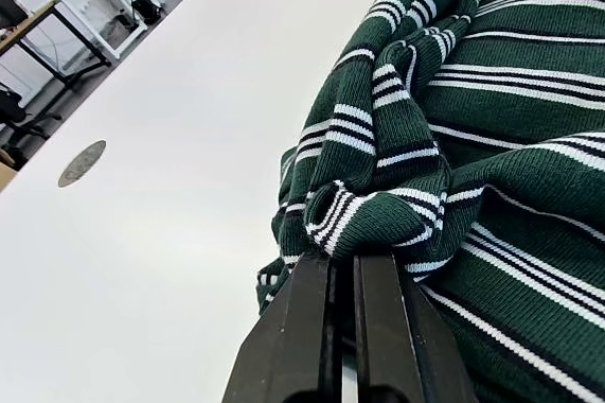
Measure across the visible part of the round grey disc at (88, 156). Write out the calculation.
Real size ≈ 5.9 cm
Edges: (59, 186), (104, 141)
Size in pixels = √((104 - 59)² + (186 - 141)²) = 64 px
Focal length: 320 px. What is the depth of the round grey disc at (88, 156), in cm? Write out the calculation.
Distance = focal length × real size / size in pixels = 320 × 5.9 / 64 = 29.5 cm
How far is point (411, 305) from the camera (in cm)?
6.6
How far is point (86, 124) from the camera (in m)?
0.37
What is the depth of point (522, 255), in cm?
9.0
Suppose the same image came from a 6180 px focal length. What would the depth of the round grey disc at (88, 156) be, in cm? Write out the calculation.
Distance = focal length × real size / size in pixels = 6180 × 5.9 / 64 = 569.7 cm
